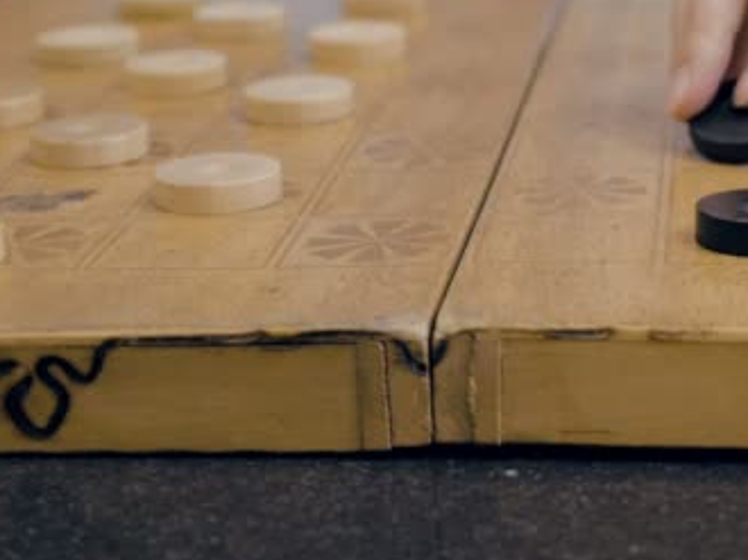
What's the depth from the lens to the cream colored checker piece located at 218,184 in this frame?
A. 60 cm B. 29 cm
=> A
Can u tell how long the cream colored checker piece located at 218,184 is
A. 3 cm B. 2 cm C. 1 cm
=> A
